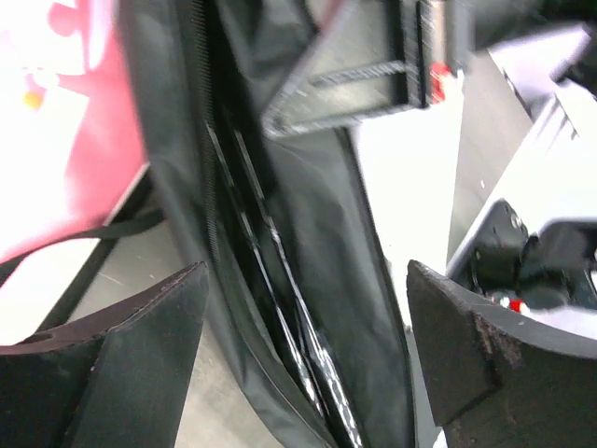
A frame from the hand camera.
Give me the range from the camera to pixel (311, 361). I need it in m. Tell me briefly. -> The camera sees pixel (311, 361) at a depth of 0.292 metres.
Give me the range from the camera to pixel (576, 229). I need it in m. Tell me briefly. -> The camera sees pixel (576, 229) at a depth of 0.358 metres.
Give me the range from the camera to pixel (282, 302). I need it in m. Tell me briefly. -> The camera sees pixel (282, 302) at a depth of 0.282 metres.
